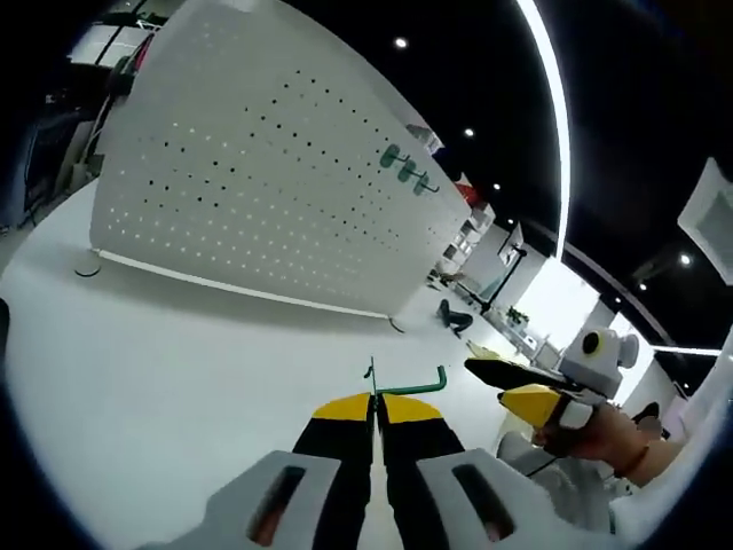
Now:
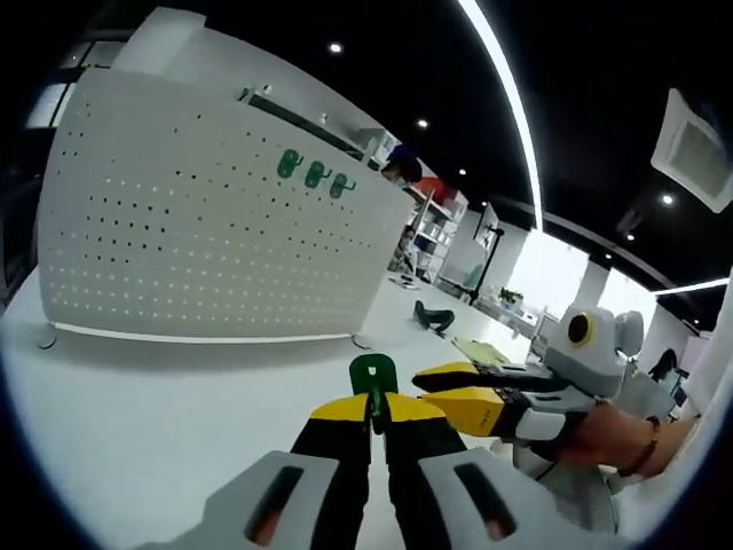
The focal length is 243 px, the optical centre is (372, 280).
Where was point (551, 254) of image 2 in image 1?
[564, 285]
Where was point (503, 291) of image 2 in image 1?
[511, 310]
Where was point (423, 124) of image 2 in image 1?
[469, 133]
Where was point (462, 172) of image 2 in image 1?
[496, 187]
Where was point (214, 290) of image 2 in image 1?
[294, 250]
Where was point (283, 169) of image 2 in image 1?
[383, 159]
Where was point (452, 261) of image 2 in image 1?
[469, 270]
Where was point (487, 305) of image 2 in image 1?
[494, 320]
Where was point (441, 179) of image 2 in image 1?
[475, 189]
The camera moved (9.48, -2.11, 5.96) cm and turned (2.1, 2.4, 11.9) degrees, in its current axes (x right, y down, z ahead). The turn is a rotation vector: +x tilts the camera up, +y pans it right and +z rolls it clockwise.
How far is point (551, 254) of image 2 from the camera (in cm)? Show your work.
In image 1: (564, 285)
Lens distortion: too large to triangulate
Depth by eye ~ 434.0 cm
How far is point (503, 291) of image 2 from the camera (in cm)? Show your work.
In image 1: (511, 310)
Lens distortion: too large to triangulate
Depth by eye ~ 370.9 cm
